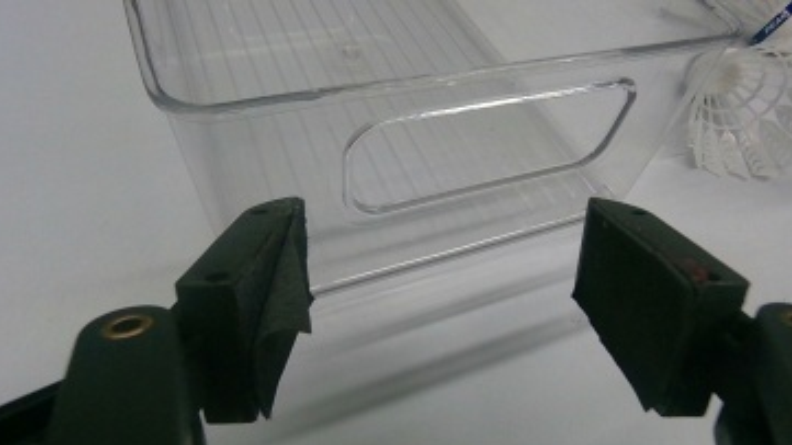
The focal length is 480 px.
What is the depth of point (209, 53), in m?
0.23
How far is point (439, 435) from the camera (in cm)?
14.0
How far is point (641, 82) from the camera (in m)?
0.13
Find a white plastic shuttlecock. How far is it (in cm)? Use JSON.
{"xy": [782, 88], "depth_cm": 21.9}
